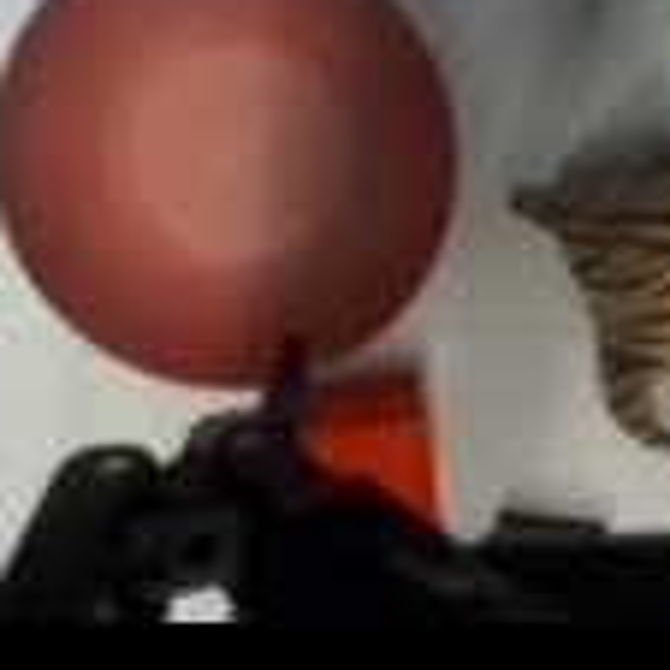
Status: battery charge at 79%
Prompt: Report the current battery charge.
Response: The battery charge is at 79%.

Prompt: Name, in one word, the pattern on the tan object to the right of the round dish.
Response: Stripes

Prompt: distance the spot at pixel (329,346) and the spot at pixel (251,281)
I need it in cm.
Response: About 5.9cm

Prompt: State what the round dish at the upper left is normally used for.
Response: It is normally used for holding or serving food.

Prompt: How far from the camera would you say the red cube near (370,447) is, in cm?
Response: About 31.2cm

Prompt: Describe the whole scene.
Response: A round reddish dish takes up much of the upper left of a pale surface, with a bright orange-red object just below it. A tan object with dark stripes is partly visible at the right edge. Black gripper parts stretch across the bottom of the blurry view.

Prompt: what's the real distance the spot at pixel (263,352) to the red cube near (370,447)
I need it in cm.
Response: About 6.1cm

